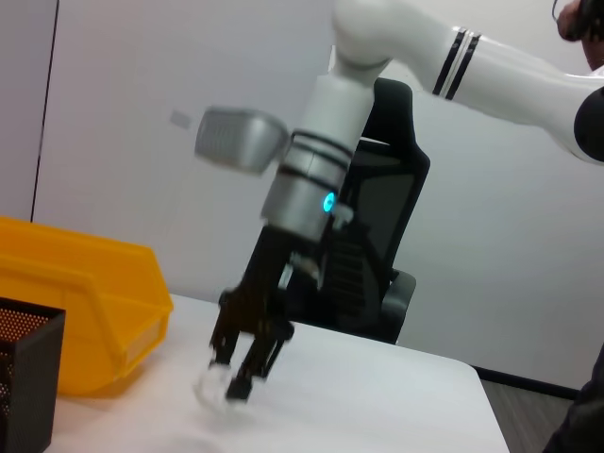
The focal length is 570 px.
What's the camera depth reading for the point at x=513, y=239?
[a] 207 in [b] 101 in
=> [b]
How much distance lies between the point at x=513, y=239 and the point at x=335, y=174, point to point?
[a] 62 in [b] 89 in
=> [b]
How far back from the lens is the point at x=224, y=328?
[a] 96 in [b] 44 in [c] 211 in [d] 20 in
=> [d]
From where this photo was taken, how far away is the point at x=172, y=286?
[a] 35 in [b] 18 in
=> [a]
